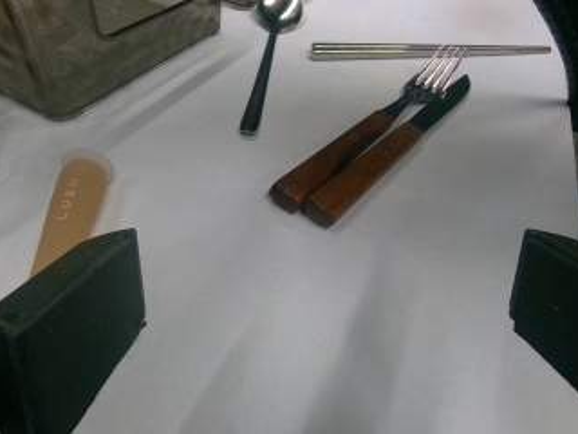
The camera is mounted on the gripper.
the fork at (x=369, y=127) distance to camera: 21.9 centimeters.
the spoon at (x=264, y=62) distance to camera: 26.5 centimeters.
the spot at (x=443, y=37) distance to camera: 34.5 centimeters.
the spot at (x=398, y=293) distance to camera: 16.2 centimeters.
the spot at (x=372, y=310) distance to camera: 15.5 centimeters.
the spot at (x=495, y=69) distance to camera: 31.8 centimeters.
